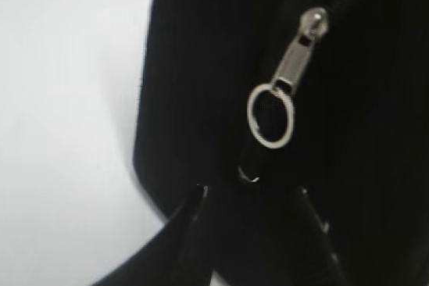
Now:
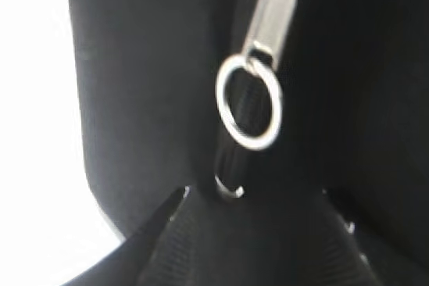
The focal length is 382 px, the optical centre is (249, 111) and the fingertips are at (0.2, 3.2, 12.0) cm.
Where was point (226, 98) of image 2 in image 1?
[254, 111]
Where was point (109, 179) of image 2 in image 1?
[154, 166]
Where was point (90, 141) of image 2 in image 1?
[142, 136]
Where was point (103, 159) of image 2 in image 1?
[150, 150]
